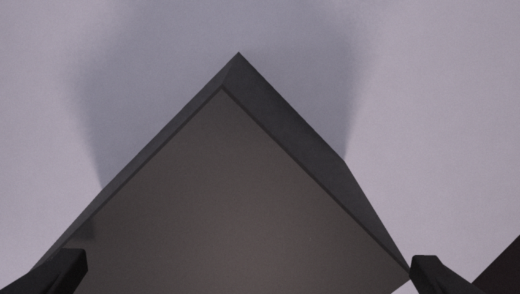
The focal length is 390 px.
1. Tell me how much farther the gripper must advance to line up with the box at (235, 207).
0.7 centimeters
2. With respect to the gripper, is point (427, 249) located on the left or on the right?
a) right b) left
a)
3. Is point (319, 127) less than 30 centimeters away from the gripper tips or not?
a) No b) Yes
b)
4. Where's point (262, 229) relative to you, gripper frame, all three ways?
right: 0.3 centimeters; up: 0.6 centimeters; forward: 0.7 centimeters
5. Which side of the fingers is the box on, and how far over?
left: 0.4 centimeters
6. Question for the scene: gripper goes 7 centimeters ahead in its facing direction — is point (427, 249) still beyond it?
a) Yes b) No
a)
